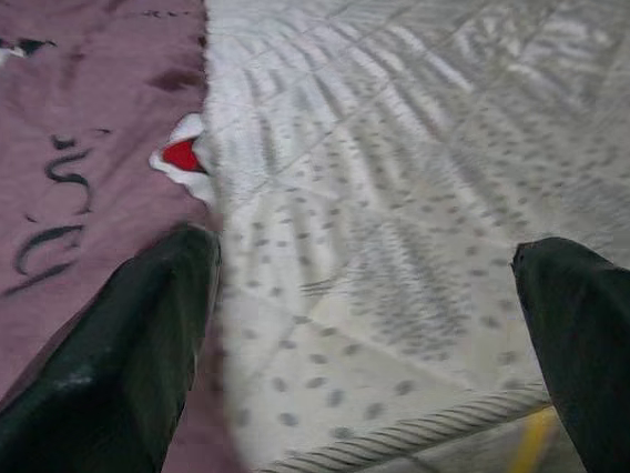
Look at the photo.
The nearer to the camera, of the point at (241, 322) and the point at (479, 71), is the point at (241, 322).
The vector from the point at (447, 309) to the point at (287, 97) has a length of 30.7 centimeters.
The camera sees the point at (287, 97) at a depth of 46.7 centimeters.
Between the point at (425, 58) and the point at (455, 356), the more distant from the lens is the point at (425, 58).
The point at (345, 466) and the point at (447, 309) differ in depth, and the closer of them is the point at (345, 466).
